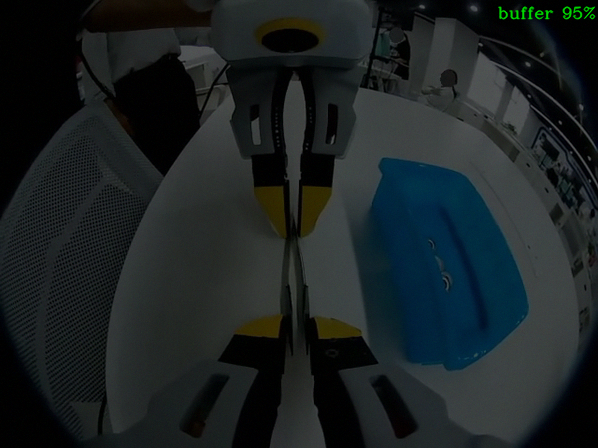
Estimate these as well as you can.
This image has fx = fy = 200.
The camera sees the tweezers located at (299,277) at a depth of 14 cm.
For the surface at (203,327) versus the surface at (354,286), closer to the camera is the surface at (203,327).
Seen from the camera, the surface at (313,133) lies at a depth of 11 cm.
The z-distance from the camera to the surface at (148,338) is 10 cm.
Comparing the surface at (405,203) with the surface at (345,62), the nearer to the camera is the surface at (345,62).
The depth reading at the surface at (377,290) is 14 cm.
